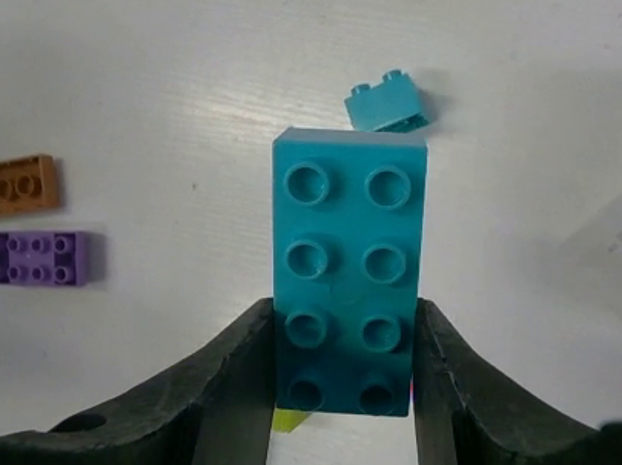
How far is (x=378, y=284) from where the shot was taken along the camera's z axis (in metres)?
0.13

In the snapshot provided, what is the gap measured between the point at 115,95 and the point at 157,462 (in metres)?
0.32

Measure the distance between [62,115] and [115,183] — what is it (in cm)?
5.4

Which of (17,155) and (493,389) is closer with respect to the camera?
(493,389)

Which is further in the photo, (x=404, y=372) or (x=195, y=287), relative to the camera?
(x=195, y=287)

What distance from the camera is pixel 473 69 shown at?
28.1 cm

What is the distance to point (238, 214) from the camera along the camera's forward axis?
32.4 cm

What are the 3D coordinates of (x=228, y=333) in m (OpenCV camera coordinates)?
(-0.016, 0.020, 0.120)

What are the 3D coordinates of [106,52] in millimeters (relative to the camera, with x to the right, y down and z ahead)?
(-114, -101, 351)

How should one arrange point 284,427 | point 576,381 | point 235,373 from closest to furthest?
point 235,373
point 576,381
point 284,427

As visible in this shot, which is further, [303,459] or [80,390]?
[80,390]

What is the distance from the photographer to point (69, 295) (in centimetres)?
36.2

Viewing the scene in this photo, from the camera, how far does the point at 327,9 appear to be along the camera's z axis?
305 mm

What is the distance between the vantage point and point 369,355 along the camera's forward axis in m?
0.13

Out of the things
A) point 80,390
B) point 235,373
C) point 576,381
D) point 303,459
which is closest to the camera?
point 235,373

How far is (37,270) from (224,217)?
11.2 cm

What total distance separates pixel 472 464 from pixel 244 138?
27.6 centimetres

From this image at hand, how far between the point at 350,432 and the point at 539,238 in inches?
5.32

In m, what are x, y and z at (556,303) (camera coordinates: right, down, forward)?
(0.114, 0.033, 0.270)

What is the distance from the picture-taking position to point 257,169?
0.32 metres

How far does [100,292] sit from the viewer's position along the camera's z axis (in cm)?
35.5

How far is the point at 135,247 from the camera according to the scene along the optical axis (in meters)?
0.35
